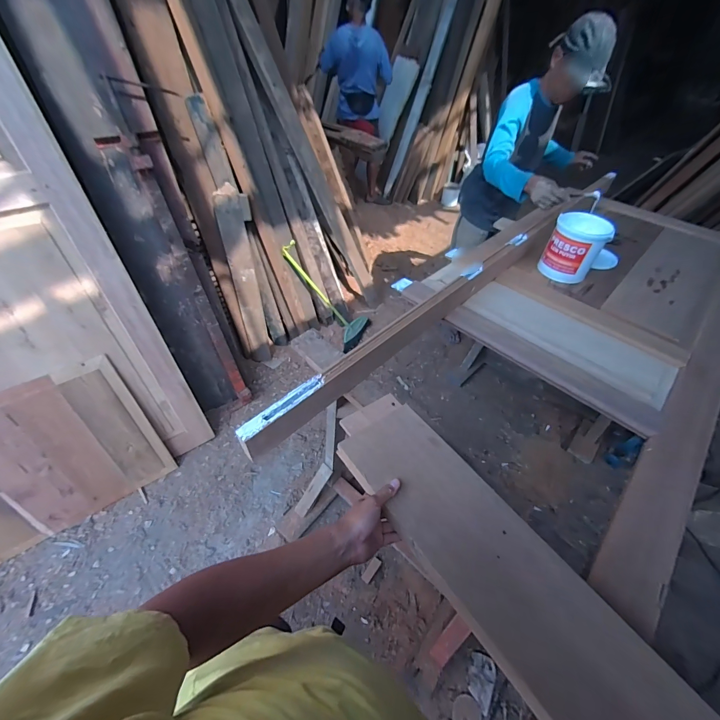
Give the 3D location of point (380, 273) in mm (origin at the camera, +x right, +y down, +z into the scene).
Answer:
(166, -714, 2736)

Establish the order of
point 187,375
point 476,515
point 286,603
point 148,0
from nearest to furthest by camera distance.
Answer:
1. point 286,603
2. point 476,515
3. point 148,0
4. point 187,375

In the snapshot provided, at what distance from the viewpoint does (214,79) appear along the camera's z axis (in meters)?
1.278

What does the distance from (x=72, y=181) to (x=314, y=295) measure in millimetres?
1173

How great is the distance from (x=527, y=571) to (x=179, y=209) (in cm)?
152.7

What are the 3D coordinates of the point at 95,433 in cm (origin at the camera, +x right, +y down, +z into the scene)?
(-103.4, 28.9, 130.0)

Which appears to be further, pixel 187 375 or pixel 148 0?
pixel 187 375

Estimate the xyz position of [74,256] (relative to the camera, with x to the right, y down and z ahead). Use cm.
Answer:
(-92.4, -33.4, 107.7)

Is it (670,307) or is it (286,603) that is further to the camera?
(670,307)

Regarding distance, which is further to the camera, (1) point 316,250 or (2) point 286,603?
(1) point 316,250

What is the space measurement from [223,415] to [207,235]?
877 mm

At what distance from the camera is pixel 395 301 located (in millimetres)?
2400

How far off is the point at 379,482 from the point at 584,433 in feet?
5.336

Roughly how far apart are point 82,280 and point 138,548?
104.1 cm

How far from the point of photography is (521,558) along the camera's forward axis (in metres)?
0.542

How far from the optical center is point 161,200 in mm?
1217

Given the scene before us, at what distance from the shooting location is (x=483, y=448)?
1.700 metres

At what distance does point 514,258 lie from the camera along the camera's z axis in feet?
4.241

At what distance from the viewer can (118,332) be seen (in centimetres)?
125.0

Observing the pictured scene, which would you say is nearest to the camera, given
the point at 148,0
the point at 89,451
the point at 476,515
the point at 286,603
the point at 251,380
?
the point at 286,603

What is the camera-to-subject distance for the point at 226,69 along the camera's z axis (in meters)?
1.303

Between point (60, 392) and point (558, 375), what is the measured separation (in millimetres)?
1660

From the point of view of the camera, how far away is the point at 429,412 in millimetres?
1845
